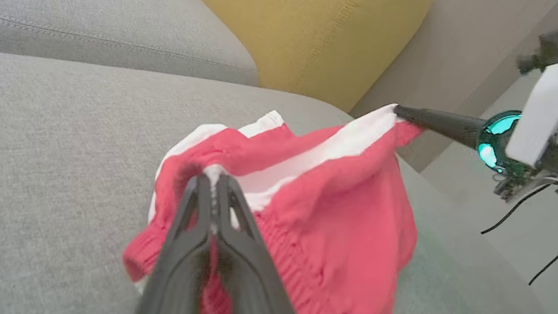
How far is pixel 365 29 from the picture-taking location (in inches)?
29.20

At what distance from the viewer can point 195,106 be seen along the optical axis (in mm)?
345

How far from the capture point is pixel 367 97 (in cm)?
97.8

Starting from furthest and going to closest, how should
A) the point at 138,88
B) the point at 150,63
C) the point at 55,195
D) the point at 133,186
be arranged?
the point at 150,63, the point at 138,88, the point at 133,186, the point at 55,195

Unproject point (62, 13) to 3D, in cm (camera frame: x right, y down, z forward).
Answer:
(-28.2, -19.1, 41.3)

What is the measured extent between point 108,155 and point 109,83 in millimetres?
115

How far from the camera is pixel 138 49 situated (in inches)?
19.49

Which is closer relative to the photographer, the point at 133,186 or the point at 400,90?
the point at 133,186

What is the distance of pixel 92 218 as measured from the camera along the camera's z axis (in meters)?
0.174

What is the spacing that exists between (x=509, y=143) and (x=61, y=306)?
0.296 m

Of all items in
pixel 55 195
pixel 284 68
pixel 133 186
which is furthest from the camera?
pixel 284 68

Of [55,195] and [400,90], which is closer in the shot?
[55,195]

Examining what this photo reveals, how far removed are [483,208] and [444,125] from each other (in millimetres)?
931

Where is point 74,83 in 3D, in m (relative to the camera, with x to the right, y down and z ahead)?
(-0.171, -0.063, 0.268)

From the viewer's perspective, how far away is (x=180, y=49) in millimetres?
555

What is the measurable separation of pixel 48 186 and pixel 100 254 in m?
0.051

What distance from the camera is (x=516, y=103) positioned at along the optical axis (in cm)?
104.2

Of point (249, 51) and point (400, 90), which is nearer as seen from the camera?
point (249, 51)

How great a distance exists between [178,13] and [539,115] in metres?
0.551

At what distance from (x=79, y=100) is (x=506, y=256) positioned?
1184 millimetres

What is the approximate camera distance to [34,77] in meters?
0.245

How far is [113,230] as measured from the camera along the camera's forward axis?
0.177 metres

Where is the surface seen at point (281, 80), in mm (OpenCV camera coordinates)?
(4, -164, 768)
